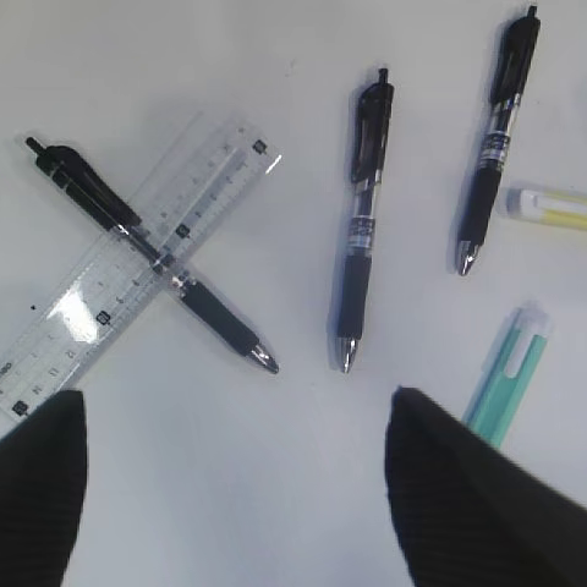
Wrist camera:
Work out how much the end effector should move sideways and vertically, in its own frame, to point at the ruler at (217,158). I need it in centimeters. left by 0.8 centimeters, up by 2.4 centimeters
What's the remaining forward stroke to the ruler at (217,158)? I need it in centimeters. 16.8 centimeters
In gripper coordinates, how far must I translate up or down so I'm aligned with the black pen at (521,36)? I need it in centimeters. up by 7.5 centimeters
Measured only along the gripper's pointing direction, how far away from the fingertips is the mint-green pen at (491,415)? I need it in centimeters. 14.1 centimeters
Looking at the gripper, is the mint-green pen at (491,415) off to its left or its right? right
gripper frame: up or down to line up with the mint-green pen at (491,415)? down
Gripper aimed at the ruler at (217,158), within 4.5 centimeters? yes
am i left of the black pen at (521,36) yes
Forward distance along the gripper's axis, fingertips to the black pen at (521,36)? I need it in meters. 0.230 meters
